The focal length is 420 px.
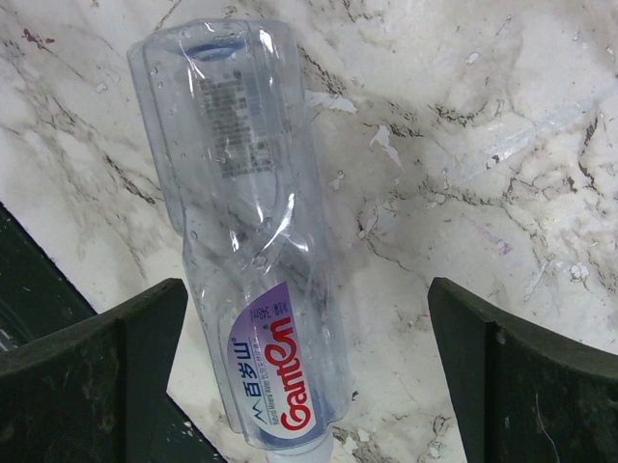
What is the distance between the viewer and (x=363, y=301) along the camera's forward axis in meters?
0.20

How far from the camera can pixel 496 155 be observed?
0.16 meters

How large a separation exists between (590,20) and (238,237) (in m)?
0.15

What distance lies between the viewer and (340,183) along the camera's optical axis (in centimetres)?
17.9

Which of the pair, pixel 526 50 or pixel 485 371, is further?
pixel 526 50

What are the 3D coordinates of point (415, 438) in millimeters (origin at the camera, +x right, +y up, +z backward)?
(56, -108, -215)

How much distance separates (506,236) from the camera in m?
0.17

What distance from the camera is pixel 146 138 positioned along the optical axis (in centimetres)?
18.9

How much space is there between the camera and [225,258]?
15.4cm

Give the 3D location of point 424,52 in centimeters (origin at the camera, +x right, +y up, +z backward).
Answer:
(4.4, 6.7, -15.6)

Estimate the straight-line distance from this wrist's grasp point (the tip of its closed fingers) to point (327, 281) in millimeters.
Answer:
41

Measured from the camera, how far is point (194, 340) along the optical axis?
0.726 ft

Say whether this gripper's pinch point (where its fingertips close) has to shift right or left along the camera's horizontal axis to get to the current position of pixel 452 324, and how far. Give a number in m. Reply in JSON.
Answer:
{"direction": "right", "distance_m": 0.044}

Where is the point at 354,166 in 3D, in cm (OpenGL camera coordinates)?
(1.9, 2.7, -17.5)

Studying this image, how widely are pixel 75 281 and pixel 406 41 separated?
0.20m

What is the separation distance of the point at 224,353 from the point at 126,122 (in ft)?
0.36

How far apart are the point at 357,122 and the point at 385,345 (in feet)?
0.35

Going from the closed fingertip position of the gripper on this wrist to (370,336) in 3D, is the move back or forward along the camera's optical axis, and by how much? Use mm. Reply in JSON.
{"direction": "forward", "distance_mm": 51}

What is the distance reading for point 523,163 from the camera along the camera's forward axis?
0.16m

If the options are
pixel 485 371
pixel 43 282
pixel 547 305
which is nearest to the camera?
pixel 485 371

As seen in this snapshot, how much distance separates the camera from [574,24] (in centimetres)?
14.4

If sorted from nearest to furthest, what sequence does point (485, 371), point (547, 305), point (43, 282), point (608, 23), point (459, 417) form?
point (485, 371) < point (459, 417) < point (608, 23) < point (547, 305) < point (43, 282)

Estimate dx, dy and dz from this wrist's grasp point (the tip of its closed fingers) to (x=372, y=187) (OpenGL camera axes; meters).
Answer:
(0.028, 0.038, -0.027)

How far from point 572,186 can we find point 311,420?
0.451 ft

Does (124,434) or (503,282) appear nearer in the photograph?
(124,434)

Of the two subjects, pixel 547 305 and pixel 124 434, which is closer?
pixel 124 434

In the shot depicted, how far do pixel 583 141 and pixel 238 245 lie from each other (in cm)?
13.6
